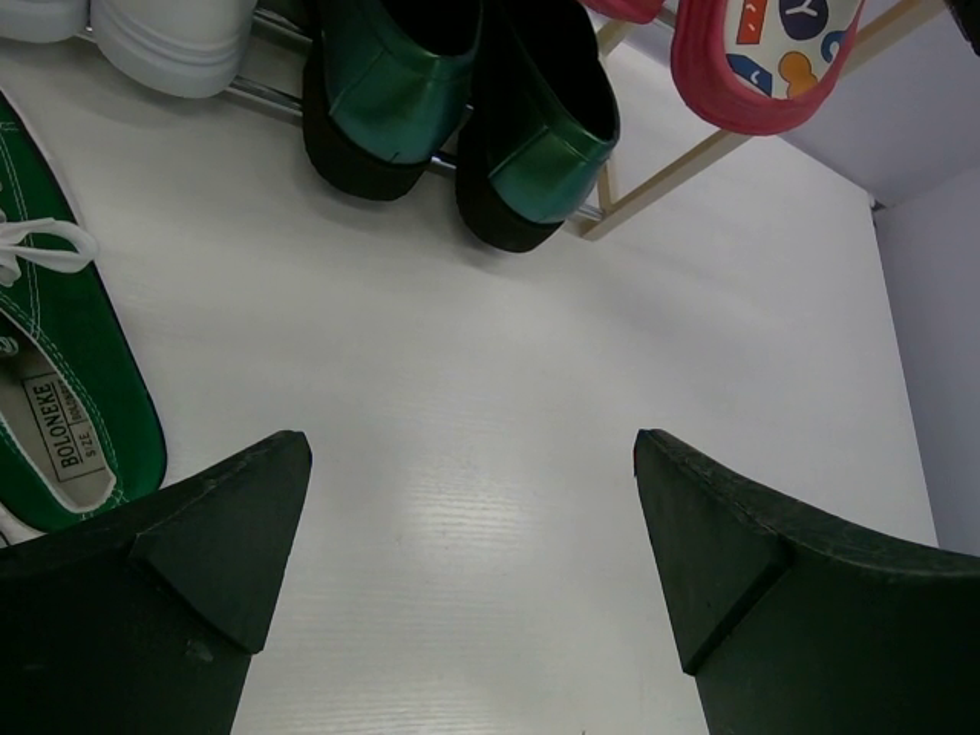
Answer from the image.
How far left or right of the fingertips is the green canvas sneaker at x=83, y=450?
About 17.9 centimetres left, I think.
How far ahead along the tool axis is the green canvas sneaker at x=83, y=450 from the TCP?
The green canvas sneaker at x=83, y=450 is 6.1 centimetres ahead.
